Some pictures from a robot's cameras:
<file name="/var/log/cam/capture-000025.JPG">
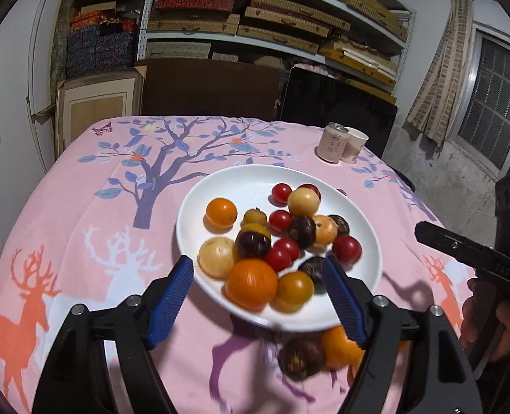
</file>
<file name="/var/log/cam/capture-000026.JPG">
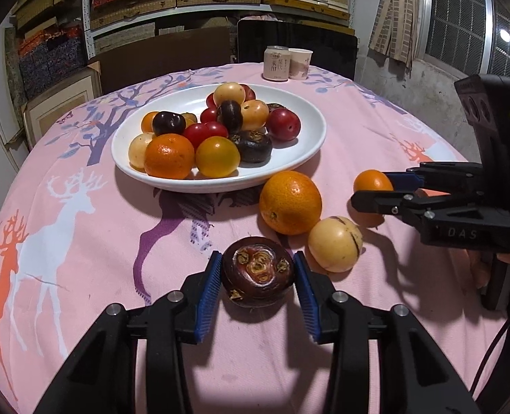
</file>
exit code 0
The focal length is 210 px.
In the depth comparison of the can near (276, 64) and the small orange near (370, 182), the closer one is the small orange.
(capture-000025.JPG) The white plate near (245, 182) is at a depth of 13 in.
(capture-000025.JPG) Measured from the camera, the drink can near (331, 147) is 18 in away.
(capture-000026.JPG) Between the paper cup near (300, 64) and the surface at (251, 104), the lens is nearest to the surface at (251, 104).
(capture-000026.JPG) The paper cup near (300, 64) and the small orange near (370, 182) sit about 18 in from each other.
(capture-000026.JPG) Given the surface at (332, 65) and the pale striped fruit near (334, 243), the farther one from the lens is the surface at (332, 65).
